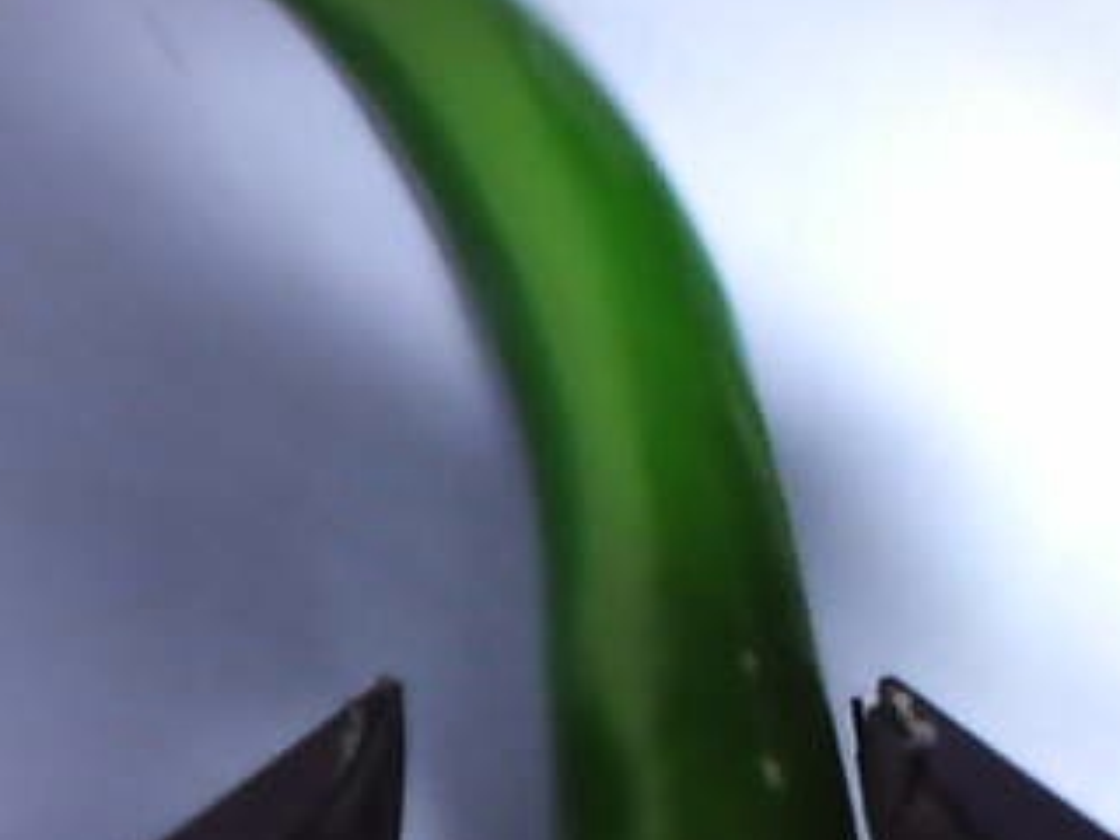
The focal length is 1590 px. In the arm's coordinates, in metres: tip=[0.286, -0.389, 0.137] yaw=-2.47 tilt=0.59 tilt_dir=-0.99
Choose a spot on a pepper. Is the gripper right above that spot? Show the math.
Pepper: at (614, 414)
Going straight down, the gripper lands at: (630, 741)
Error right in the image: about -0.001 m
Error up in the image: about 0.034 m
Image right, in the arm's axes = (cos(yaw), sin(yaw)) = (cos(-2.47), sin(-2.47)) = (-0.783, -0.622)
Image up, in the arm's axes = (-sin(yaw), cos(yaw)) = (0.622, -0.783)
Move = error right * image right + error up * image up = -0.001 * (-0.783, -0.622) + 0.034 * (0.622, -0.783) = (0.022, -0.026) m
Target = tip + move = (0.286, -0.389) + (0.022, -0.026) = (0.308, -0.415) m
Distance to move = sqrt(0.022^2 + (-0.026)^2) = 0.034 m
Lined up (within 0.02 m)? 0.034 >= 0.02, so no
